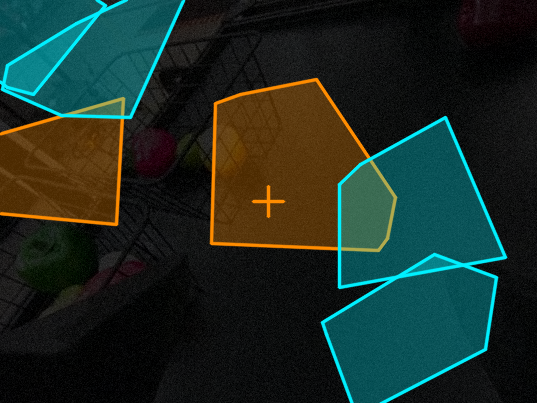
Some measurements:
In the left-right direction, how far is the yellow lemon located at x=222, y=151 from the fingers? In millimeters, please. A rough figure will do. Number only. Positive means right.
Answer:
-89
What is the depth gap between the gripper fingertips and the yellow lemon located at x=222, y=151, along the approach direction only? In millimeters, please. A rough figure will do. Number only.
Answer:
334
